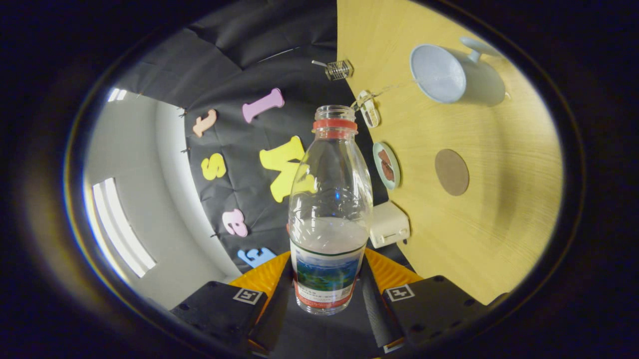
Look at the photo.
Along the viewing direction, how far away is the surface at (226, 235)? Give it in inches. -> 41.4
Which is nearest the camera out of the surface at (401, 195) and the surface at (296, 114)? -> surface at (401, 195)
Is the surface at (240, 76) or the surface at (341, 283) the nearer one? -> surface at (341, 283)
